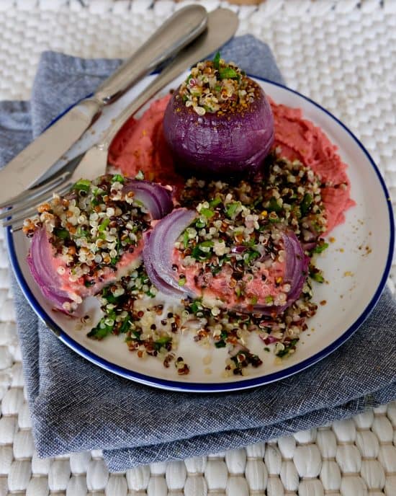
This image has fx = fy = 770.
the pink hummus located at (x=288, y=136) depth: 49 cm.
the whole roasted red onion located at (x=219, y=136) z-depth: 45 cm.
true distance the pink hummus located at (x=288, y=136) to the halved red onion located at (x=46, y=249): 18 cm.
